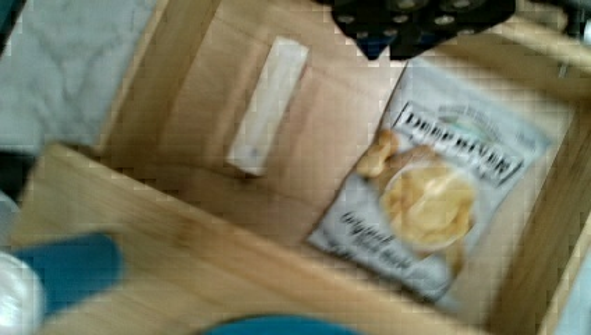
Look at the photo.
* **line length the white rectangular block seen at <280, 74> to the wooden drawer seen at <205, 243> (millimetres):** 153
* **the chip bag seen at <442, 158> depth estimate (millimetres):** 340
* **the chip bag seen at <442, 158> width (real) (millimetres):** 115
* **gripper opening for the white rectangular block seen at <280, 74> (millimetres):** 28
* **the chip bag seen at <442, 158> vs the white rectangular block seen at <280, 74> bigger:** chip bag
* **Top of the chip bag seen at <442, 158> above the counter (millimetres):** 64
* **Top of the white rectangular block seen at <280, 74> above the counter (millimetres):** 57
